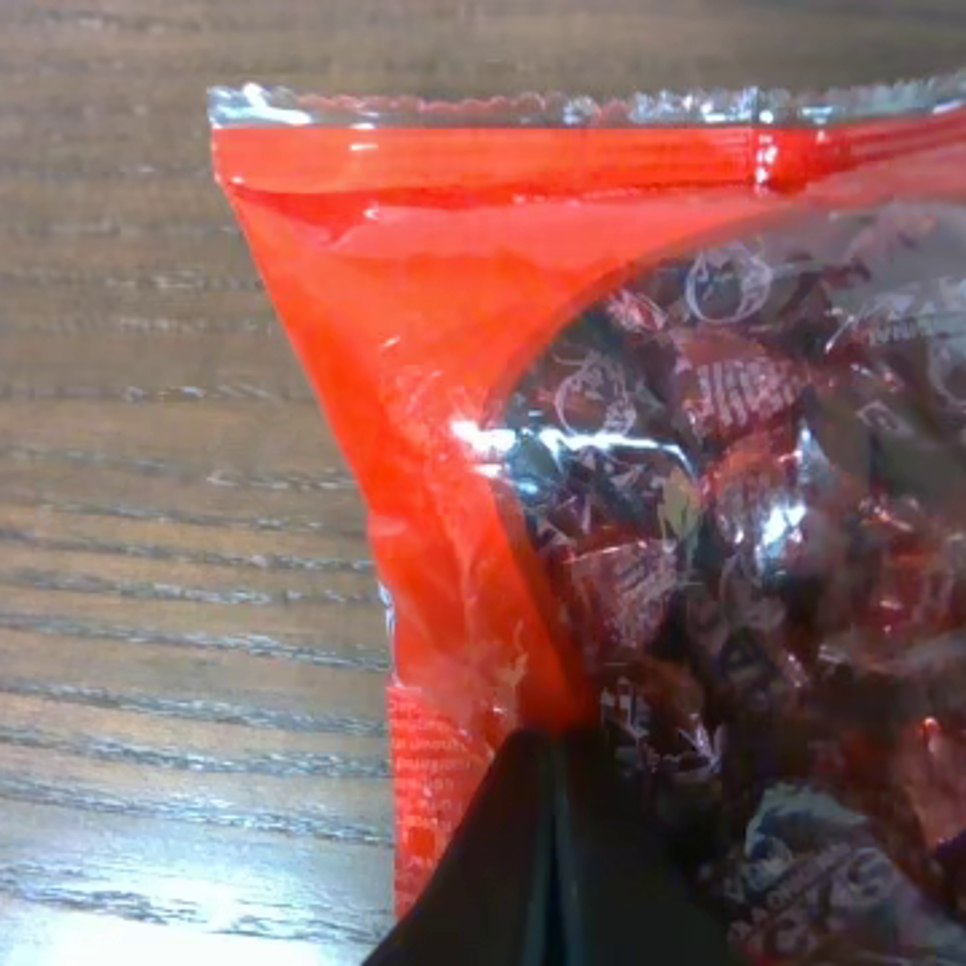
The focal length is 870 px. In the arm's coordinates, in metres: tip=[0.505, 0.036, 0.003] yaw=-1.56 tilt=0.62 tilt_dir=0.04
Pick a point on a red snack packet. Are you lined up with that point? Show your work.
Red snack packet: at (784, 366)
Spot straight below the gripper: (544, 779)
Offset right in the picture ≈ 0.023 m
Offset up in the picture ≈ 0.043 m
Picture right, in the arm's axes = (cos(yaw), sin(yaw)) = (cos(-1.56), sin(-1.56)) = (0.011, -1.000)
Picture up, in the arm's axes = (-sin(yaw), cos(yaw)) = (1.000, 0.011)
Move = offset right × picture right + offset up × picture up = 0.023 × (0.011, -1.000) + 0.043 × (1.000, 0.011) = (0.043, -0.023) m
Target = tip + move = (0.505, 0.036) + (0.043, -0.023) = (0.548, 0.013) m
Length of the move = √(0.043² + (-0.023)²) = 0.049 m
Lined up (within 0.02 m)? 0.049 ≥ 0.02, so no
